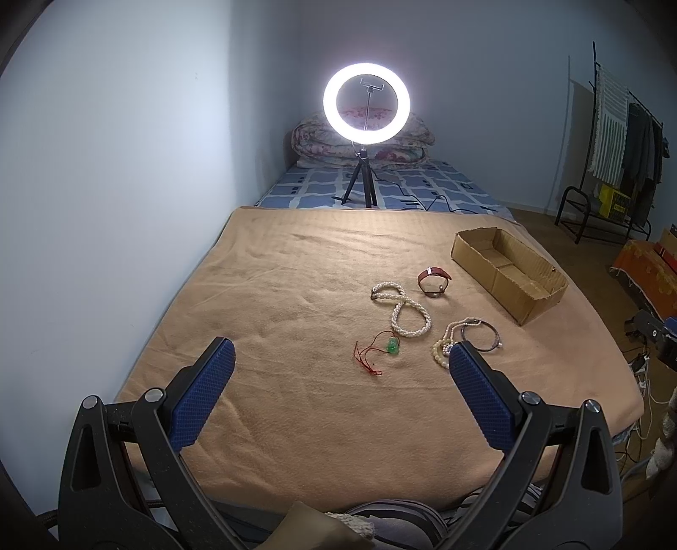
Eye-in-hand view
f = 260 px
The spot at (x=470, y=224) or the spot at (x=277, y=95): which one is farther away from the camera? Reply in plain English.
The spot at (x=277, y=95) is deeper.
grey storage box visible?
no
